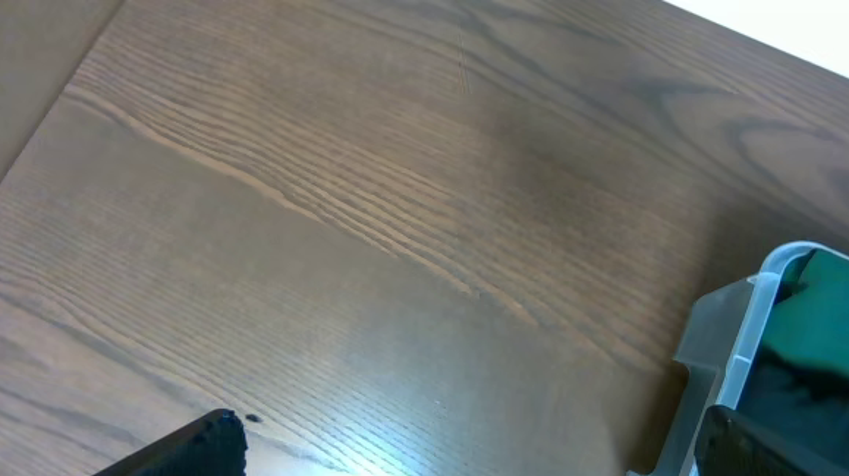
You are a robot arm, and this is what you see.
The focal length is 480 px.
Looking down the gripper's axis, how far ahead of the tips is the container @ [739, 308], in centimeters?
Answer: 20.1
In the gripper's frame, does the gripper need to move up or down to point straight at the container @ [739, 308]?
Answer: down
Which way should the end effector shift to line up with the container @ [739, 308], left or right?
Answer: right
